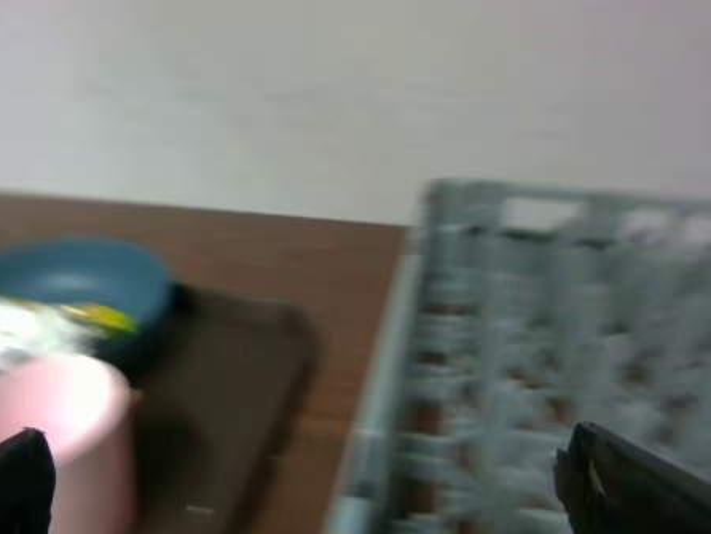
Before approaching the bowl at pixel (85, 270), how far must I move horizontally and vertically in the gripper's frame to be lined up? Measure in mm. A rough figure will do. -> left: 193 millimeters and down: 109 millimeters
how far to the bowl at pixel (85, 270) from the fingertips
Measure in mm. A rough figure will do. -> 416 millimeters
